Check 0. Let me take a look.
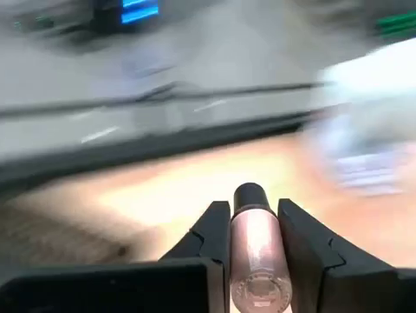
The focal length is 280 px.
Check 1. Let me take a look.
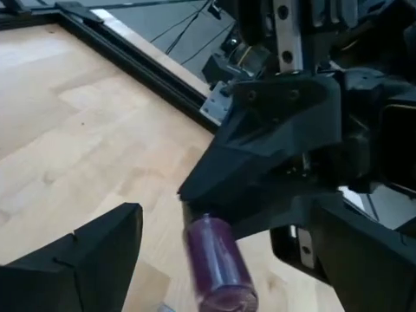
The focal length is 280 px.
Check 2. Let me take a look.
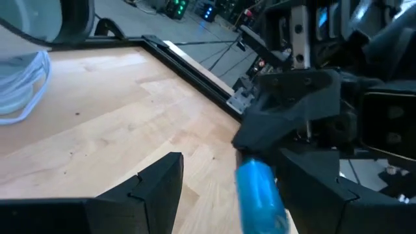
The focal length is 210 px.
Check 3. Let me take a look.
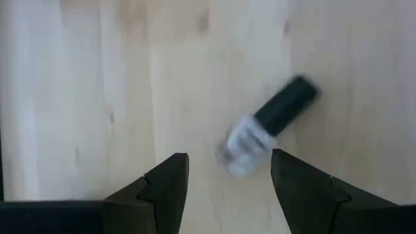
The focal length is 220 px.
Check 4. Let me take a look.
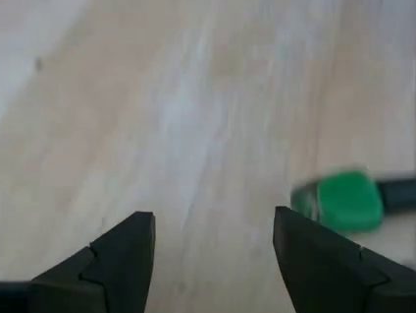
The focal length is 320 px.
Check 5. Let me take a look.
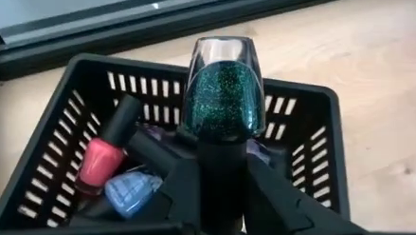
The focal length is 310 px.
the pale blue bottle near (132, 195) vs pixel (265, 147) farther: pixel (265, 147)
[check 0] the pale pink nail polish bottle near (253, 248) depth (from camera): 8 cm
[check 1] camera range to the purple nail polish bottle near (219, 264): 8 cm
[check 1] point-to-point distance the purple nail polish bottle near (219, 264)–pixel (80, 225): 20 cm
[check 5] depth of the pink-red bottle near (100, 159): 17 cm
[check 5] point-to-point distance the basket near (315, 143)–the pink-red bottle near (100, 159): 12 cm
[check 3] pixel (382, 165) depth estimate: 10 cm
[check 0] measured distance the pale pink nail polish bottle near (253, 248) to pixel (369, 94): 25 cm
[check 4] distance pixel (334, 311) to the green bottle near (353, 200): 6 cm
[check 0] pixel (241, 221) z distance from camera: 9 cm
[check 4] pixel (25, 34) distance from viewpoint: 16 cm
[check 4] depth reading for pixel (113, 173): 13 cm
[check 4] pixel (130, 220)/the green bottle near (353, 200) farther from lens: the green bottle near (353, 200)
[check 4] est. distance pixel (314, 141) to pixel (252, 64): 5 cm
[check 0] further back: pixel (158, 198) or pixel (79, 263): pixel (158, 198)
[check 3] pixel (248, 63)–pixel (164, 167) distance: 8 cm
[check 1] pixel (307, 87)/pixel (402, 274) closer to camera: pixel (402, 274)
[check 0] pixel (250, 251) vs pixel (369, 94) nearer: pixel (250, 251)
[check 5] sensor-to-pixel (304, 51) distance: 26 cm
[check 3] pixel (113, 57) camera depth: 17 cm
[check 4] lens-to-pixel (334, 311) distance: 7 cm
